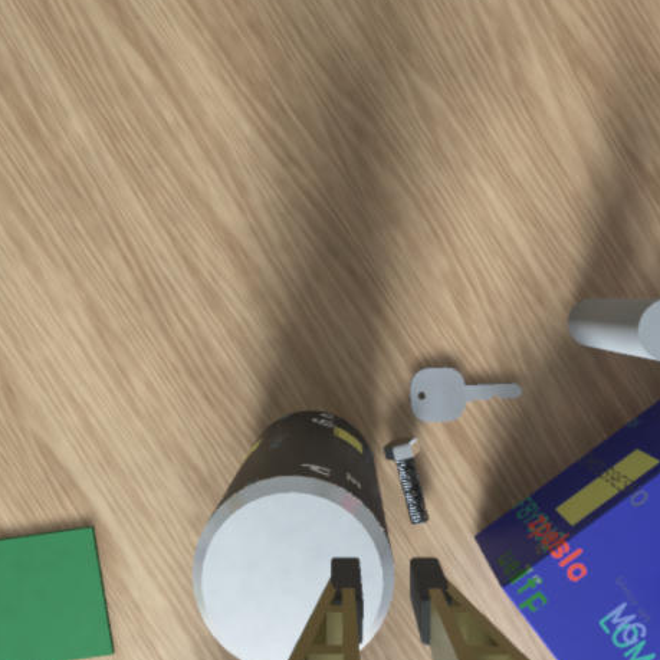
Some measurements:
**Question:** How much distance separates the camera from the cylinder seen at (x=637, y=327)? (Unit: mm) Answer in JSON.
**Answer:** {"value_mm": 236}

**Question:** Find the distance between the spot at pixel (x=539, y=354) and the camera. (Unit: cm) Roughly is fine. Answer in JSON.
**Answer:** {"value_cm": 31}

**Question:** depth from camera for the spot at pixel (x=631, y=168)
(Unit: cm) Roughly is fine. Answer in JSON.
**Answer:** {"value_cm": 30}

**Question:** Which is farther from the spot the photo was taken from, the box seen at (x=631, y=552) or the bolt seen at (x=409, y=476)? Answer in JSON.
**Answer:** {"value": "bolt"}

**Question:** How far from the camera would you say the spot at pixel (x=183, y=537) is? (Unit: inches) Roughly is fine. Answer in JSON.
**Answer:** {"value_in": 13}

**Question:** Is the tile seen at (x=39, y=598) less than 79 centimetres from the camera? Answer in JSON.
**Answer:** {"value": true}

